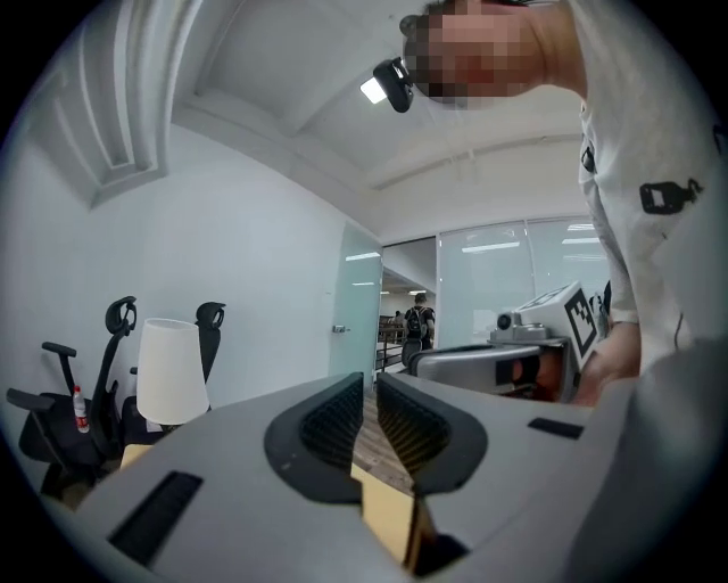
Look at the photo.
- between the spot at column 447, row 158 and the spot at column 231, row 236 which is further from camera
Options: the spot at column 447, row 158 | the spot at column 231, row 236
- the spot at column 447, row 158
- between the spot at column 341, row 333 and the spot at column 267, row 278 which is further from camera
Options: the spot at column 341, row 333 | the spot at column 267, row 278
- the spot at column 341, row 333
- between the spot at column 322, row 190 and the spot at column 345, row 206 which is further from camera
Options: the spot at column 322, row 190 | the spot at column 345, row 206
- the spot at column 345, row 206
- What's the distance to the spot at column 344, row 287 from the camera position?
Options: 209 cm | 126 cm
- 209 cm
